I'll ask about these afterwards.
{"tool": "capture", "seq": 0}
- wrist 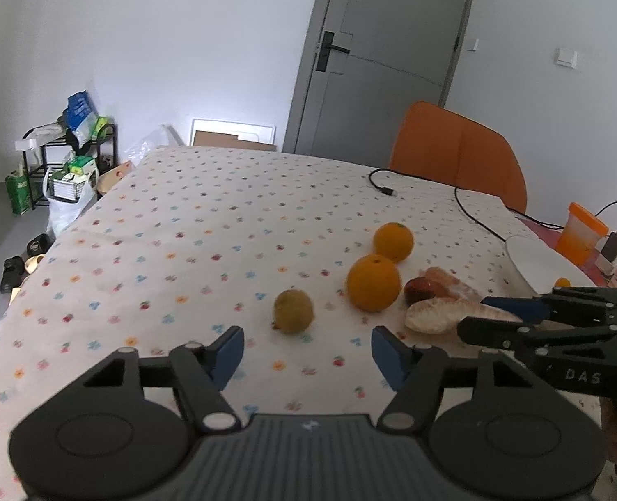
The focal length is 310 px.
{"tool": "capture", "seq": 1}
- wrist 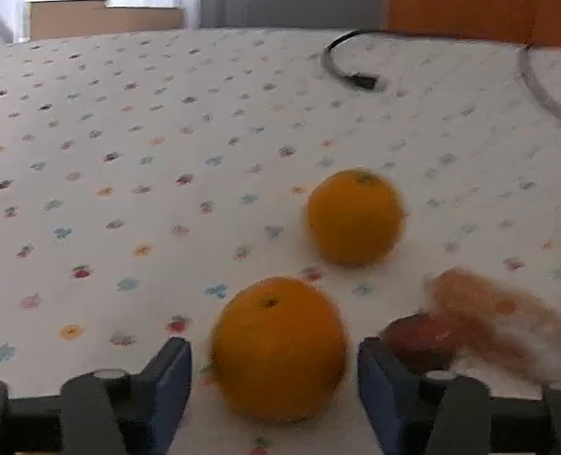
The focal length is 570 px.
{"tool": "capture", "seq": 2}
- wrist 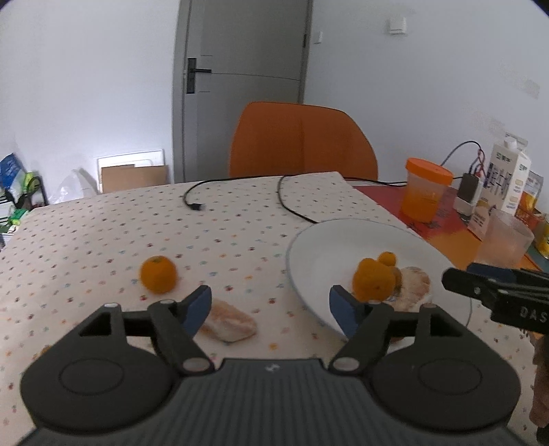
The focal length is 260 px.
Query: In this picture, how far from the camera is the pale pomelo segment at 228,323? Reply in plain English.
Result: Estimated at 19.4 centimetres.
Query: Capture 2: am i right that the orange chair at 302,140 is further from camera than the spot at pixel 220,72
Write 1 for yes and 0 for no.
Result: 0
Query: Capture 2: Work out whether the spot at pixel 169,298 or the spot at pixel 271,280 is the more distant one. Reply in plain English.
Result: Probably the spot at pixel 271,280.
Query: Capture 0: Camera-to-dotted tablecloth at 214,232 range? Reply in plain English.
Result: Close to 26.6 centimetres.
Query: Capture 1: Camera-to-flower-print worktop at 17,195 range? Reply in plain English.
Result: It's 24.4 centimetres away.
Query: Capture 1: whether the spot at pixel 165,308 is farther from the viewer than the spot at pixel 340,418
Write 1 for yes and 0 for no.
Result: 1
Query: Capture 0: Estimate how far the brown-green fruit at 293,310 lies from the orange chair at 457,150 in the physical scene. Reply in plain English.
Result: They're about 77.4 centimetres apart.
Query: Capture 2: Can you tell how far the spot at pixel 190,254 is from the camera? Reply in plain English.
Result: Depth: 29.4 centimetres.
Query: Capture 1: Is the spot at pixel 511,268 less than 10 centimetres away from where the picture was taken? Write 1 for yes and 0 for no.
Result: 0
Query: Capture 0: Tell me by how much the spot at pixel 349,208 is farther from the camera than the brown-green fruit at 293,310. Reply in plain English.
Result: Something like 17.9 centimetres.
